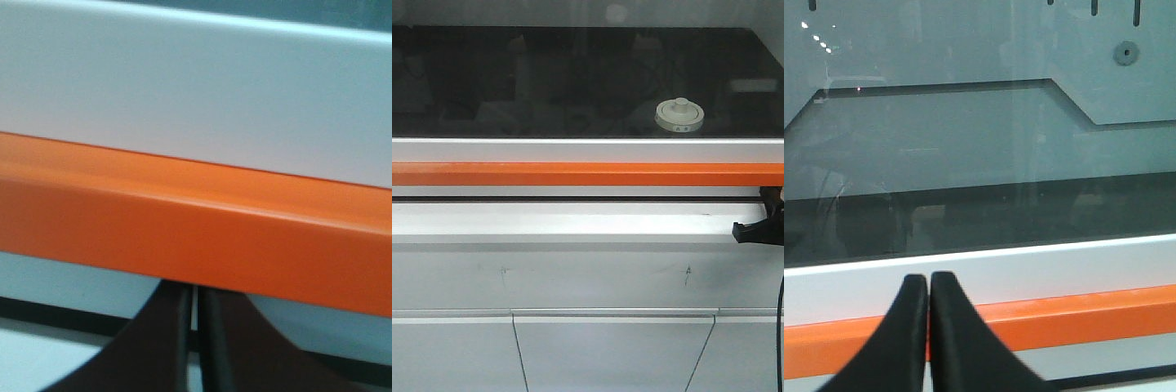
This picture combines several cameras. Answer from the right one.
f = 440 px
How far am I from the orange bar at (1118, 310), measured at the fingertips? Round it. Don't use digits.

Eight inches

